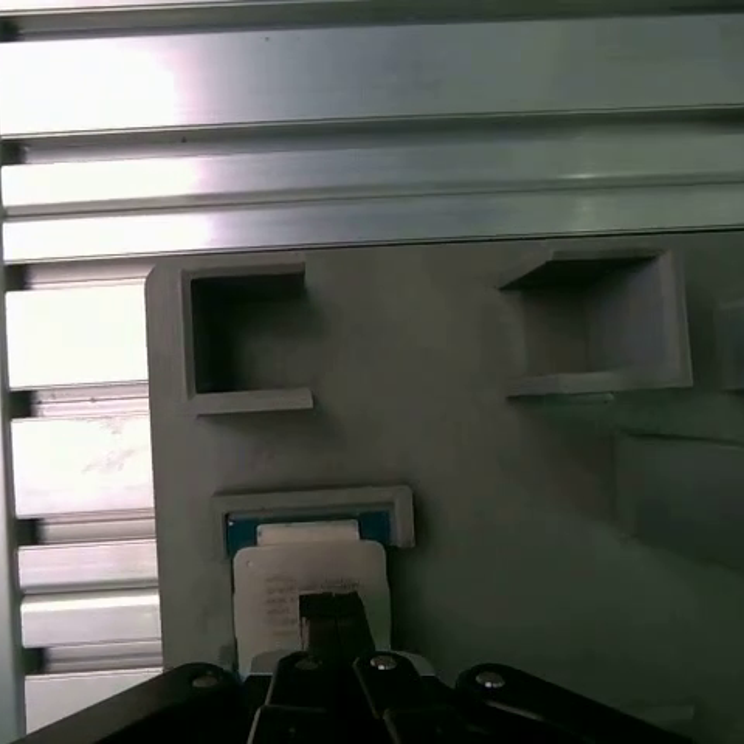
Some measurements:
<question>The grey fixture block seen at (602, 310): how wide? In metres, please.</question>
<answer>about 0.047m</answer>
